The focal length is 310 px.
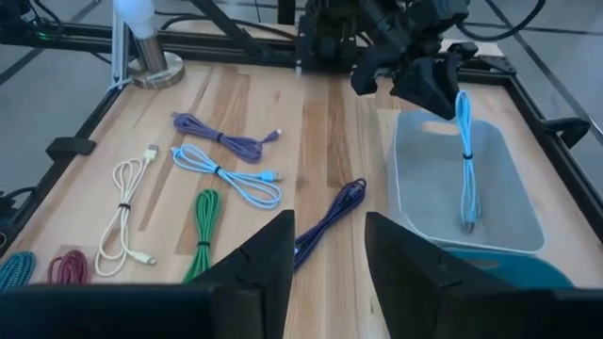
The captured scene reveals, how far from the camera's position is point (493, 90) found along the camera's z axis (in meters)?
0.603

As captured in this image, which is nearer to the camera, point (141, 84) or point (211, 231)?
point (211, 231)

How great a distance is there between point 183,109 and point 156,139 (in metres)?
0.077

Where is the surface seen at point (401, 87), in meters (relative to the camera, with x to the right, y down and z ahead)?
(0.121, -0.103, 0.375)

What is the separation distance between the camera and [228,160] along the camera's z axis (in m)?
0.447

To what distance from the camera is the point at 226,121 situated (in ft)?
1.642

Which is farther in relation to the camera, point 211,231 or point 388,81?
point 388,81

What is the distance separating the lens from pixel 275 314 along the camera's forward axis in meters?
0.071

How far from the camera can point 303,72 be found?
1.972 feet

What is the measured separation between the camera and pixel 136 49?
55.1 cm

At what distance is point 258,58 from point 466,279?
60.6cm

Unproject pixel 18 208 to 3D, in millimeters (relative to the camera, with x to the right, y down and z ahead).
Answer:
(-349, 47, 372)

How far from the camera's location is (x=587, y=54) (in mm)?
2451

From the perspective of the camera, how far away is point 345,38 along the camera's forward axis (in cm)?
57.2

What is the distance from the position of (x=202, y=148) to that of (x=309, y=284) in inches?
10.04

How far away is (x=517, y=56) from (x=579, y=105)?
1.997ft
